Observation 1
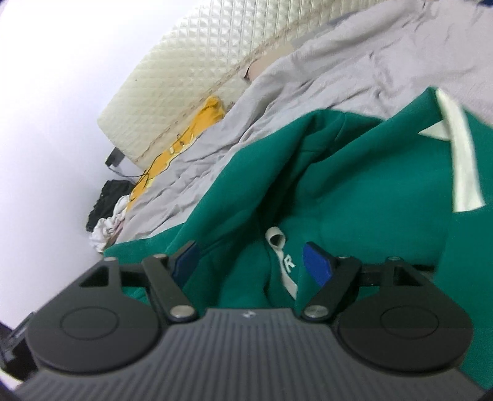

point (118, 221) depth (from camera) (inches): 42.5
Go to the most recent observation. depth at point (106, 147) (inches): 46.5
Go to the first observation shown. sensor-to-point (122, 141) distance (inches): 43.2
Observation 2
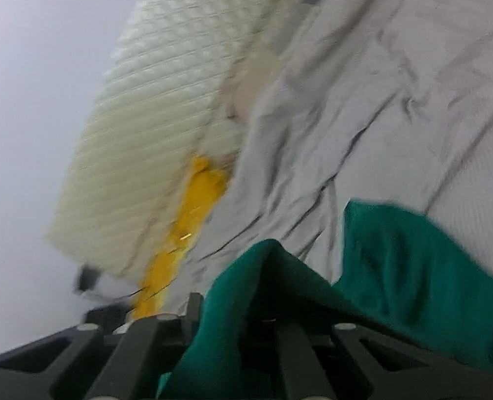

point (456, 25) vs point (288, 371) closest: point (288, 371)
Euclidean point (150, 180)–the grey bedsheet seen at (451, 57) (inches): 39.3
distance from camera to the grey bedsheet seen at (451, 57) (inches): 16.9
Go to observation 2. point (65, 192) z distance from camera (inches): 46.8
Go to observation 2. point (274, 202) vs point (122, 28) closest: point (274, 202)
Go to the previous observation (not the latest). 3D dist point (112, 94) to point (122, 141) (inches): 11.0
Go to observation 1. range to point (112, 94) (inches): 39.2
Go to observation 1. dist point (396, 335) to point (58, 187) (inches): 64.5
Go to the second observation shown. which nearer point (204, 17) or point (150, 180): point (204, 17)
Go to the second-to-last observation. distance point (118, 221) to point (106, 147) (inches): 18.8
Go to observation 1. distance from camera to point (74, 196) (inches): 45.8
